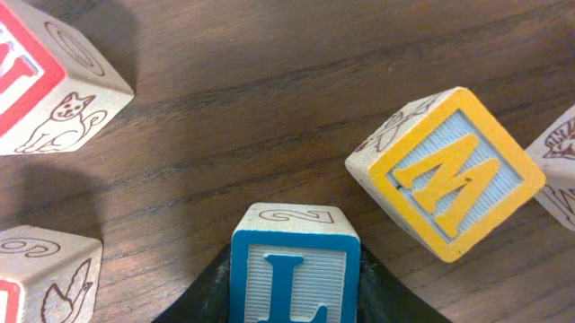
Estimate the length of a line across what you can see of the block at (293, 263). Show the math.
True span ~ 3.1 cm
Opposite edges: (231, 262), (359, 265)
Span in the image = sqrt((359 - 231)**2 + (265 - 262)**2) = 128 px
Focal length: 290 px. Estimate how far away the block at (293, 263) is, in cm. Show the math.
Distance from the camera = focal length * true span / span in the image = 290 * 3.1 / 128 = 7.0 cm
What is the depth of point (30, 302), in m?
0.076
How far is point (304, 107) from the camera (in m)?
0.098
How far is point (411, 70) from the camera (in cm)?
9.6
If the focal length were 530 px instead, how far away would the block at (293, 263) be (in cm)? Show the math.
Distance from the camera = focal length * true span / span in the image = 530 * 3.1 / 128 = 12.8 cm
